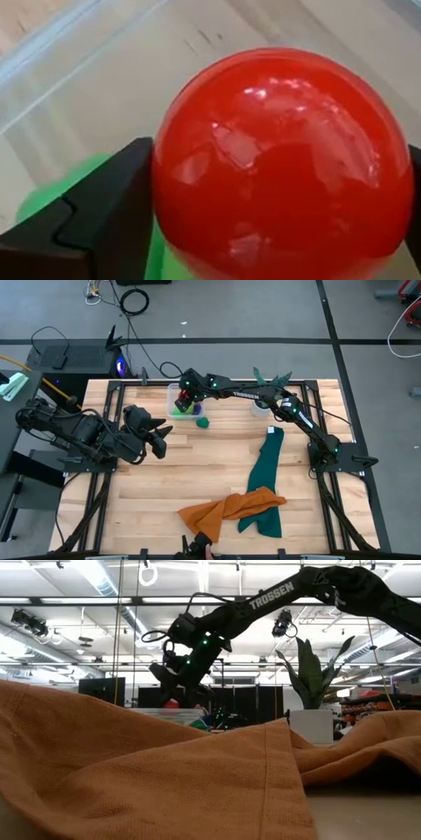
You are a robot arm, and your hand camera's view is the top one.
Estimate the distance between the camera and the red ball @ (279, 175).
approx. 8.0 centimeters
Please work out how wide the red ball @ (279, 175) is.
approx. 4.9 centimeters
